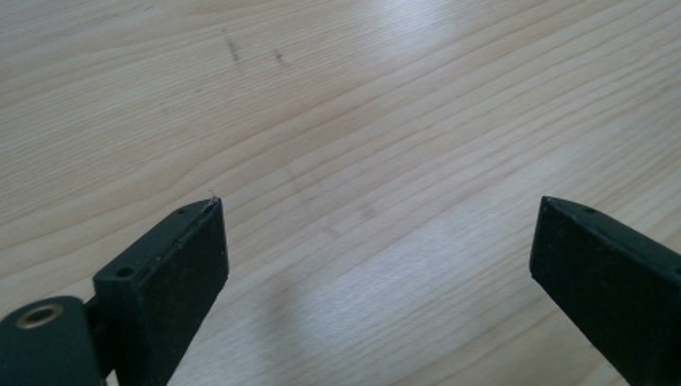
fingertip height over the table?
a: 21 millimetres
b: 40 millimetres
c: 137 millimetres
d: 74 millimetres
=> a
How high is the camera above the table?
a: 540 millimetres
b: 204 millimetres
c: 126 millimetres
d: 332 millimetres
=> c
